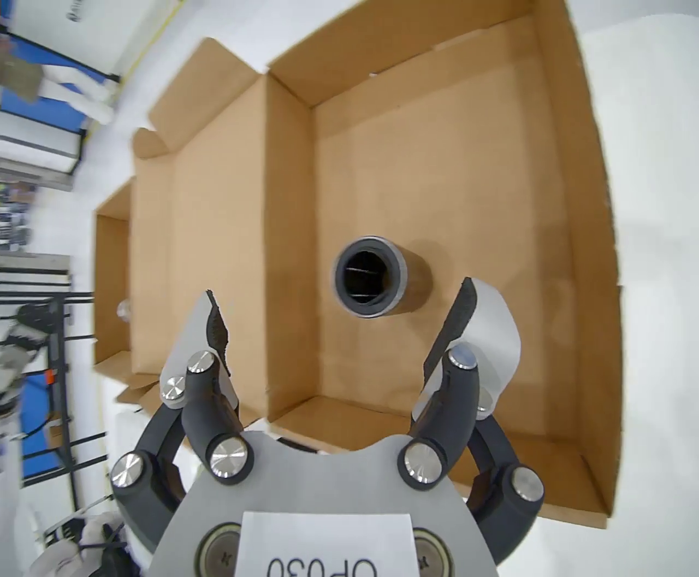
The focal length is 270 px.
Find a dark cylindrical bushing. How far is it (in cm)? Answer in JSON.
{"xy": [391, 291], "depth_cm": 14.9}
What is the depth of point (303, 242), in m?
0.254
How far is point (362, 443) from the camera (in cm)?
18.0
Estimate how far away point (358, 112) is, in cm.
24.4
